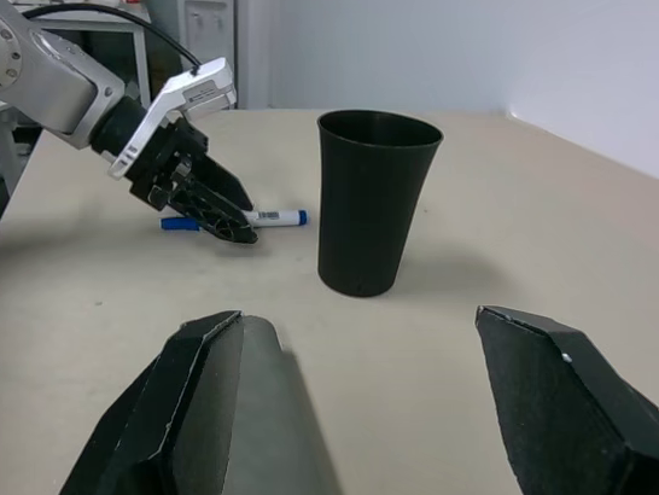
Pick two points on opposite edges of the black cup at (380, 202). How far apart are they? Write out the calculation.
True size ≈ 12.7 cm
Opposite edges: (380, 112), (380, 293)
Size in the image = 293 - 112 = 181 px
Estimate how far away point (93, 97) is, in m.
0.326
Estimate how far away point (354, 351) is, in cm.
29.1
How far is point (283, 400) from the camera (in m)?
0.233
